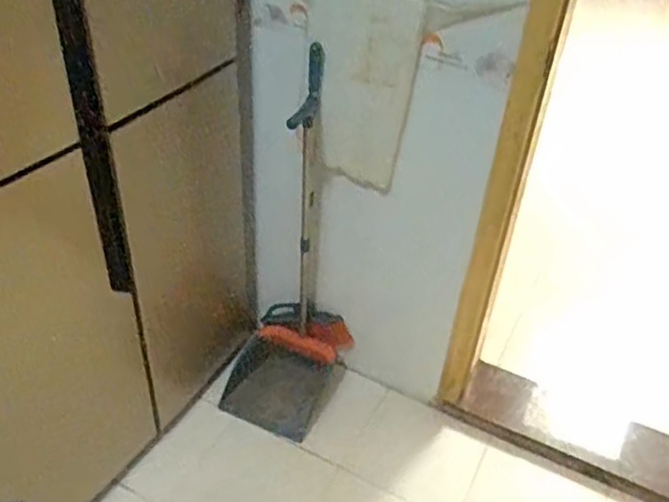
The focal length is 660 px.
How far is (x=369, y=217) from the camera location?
60.62 inches

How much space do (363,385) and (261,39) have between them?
943 millimetres

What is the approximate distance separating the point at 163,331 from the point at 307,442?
1.537ft

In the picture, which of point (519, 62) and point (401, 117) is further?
point (401, 117)

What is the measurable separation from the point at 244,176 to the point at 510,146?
59.5cm

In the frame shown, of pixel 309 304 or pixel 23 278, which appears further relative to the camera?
pixel 309 304

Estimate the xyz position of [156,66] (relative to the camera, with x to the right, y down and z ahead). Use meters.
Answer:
(-0.277, -0.287, 1.029)

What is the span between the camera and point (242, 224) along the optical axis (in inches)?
61.38

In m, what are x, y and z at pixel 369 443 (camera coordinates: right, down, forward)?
(0.090, 0.497, 1.694)

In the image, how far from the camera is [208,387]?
168.6 cm

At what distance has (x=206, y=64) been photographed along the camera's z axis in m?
1.119

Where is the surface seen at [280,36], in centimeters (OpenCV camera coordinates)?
(-10.4, -41.9, 128.8)

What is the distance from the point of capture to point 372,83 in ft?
4.286

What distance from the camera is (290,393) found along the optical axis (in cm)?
175.7

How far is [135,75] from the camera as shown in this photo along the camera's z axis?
3.386ft

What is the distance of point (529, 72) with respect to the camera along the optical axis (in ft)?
3.643

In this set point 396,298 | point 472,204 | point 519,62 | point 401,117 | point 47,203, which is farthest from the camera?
point 396,298

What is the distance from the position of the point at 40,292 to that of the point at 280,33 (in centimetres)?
64.7

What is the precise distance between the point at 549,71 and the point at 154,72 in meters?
0.657

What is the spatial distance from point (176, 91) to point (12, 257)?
0.384 metres

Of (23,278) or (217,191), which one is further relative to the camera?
(217,191)

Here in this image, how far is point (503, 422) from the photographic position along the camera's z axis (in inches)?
68.52

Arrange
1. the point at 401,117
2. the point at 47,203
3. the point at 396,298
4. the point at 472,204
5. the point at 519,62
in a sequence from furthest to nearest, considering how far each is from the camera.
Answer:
the point at 396,298, the point at 472,204, the point at 401,117, the point at 519,62, the point at 47,203
